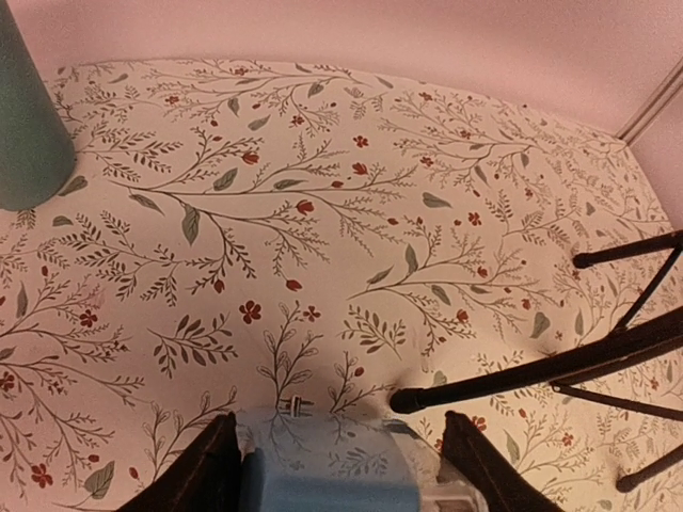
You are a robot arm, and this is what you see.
which is nearer, the surface at (151, 46) or the surface at (86, 243)
Comparing how far the surface at (151, 46) and the surface at (86, 243) are from the camera, the nearer is the surface at (86, 243).
From where this photo was taken, how far away is the surface at (553, 179)?
From where the picture was taken, the surface at (553, 179) is about 423 millimeters away.
Which is closer: the surface at (88, 401), the surface at (33, 249)?
The nearer to the camera, of the surface at (88, 401) and the surface at (33, 249), is the surface at (88, 401).
The surface at (426, 162) — depth?
The photo places the surface at (426, 162) at a depth of 376 millimeters.
The surface at (466, 393) — depth?
The photo places the surface at (466, 393) at a depth of 201 millimeters.
Determine the distance from the surface at (86, 243) to the surface at (88, 401).
Between the surface at (86, 243) and the surface at (88, 401), the distance is 129 millimeters.
How far is the surface at (466, 393) from the surface at (33, 249)?
The distance of the surface at (466, 393) from the surface at (33, 249) is about 354 millimeters.
